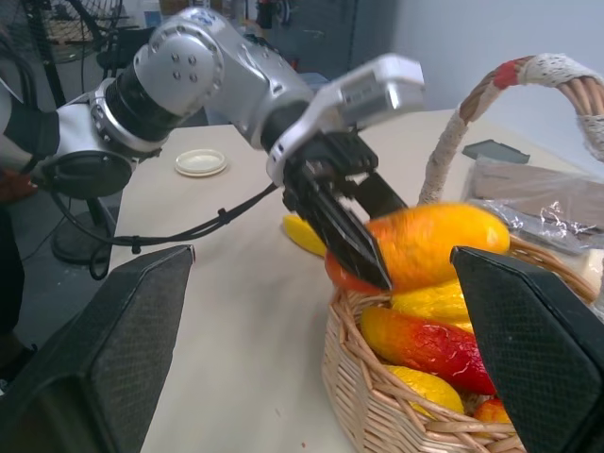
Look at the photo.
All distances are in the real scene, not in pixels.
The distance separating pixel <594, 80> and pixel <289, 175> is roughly 16 centimetres.
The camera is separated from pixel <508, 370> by 8 centimetres.
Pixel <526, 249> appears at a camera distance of 32 centimetres.
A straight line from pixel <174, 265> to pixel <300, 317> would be 29 centimetres long.
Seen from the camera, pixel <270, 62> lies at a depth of 26 centimetres.
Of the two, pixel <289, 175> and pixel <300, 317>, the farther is pixel <300, 317>.
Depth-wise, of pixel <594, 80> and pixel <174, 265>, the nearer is pixel <174, 265>.
